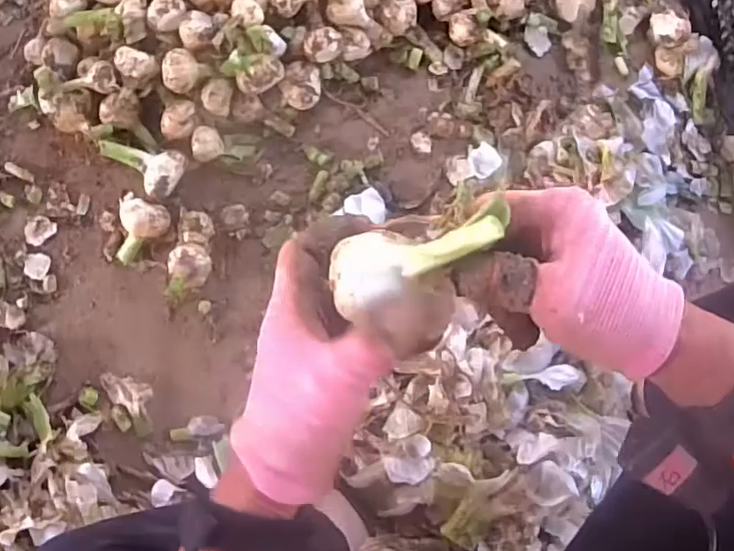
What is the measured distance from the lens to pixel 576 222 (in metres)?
0.273

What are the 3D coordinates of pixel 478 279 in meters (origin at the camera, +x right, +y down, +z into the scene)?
(0.053, 0.002, 0.291)

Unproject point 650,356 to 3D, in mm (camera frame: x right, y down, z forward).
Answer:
(131, 39, 261)

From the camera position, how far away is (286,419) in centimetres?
26.2

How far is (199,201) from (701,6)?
2.574 ft

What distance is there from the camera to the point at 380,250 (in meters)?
0.300

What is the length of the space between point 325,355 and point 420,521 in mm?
446

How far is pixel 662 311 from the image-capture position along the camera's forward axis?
10.23 inches

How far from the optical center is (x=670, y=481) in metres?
0.282

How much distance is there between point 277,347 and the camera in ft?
0.921

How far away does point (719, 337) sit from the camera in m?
0.259

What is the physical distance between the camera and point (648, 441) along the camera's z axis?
0.927ft

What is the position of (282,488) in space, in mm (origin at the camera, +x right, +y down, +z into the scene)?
(-36, 96, 264)

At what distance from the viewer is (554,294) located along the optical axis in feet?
0.876
